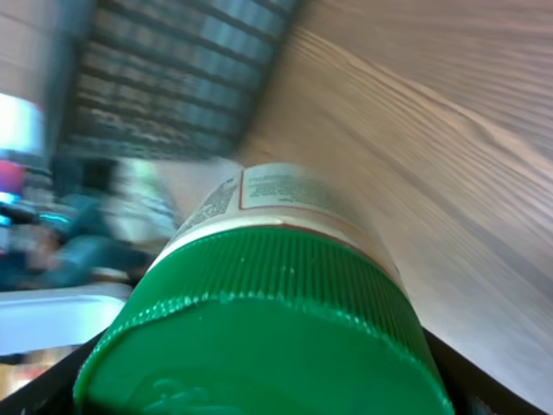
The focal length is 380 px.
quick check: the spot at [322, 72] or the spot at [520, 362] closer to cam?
The spot at [520, 362]
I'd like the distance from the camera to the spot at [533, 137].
11.3 inches
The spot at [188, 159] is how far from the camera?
21.5 inches
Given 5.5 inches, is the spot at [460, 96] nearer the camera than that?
Nope
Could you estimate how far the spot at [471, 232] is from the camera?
12.4 inches
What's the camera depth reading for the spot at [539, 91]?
11.3 inches
